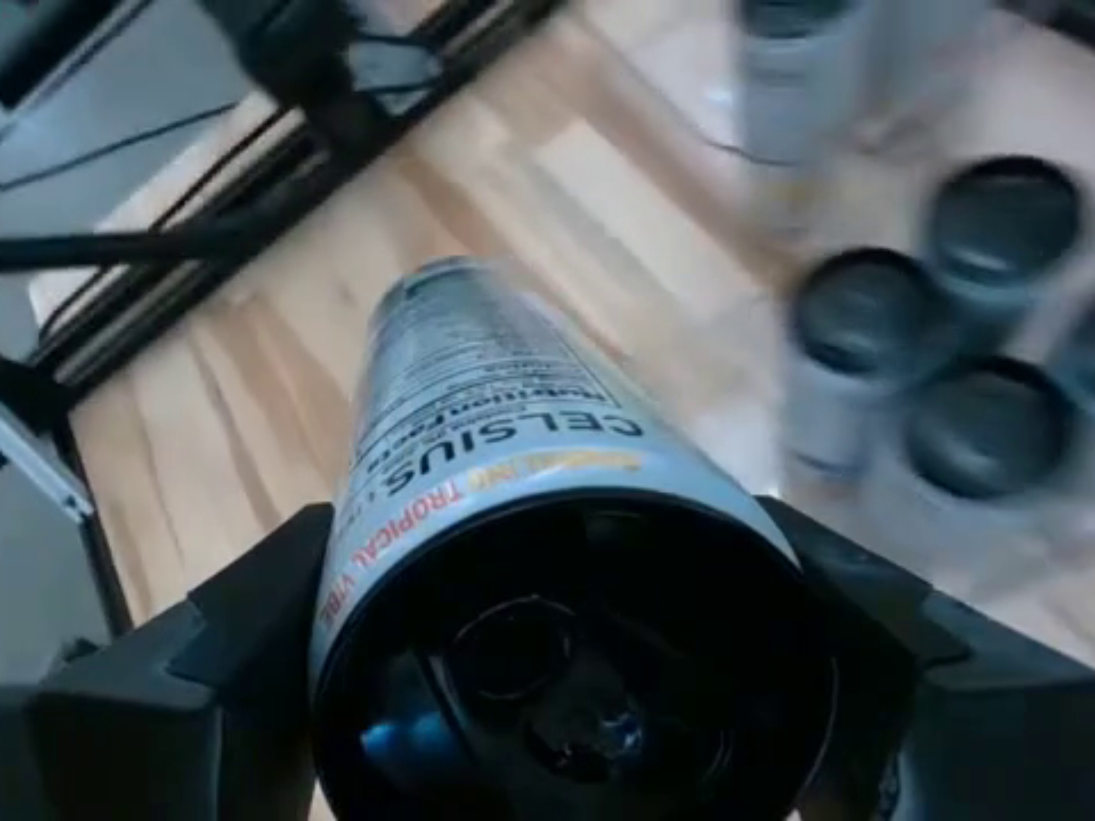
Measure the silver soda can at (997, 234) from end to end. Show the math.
Real span ~ 6.0 cm
Opposite edges: (948, 294), (1054, 166)
Apparent span = sqrt((1054 - 948)**2 + (294 - 166)**2) = 166 px
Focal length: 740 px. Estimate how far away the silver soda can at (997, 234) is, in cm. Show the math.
Depth = focal length * real span / apparent span = 740 * 6.0 / 166 = 26.7 cm
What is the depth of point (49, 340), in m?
0.692
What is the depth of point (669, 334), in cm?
47.5
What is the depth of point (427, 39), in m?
0.639
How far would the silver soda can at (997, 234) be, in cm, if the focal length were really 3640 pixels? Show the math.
Depth = focal length * real span / apparent span = 3640 * 6.0 / 166 = 131.6 cm
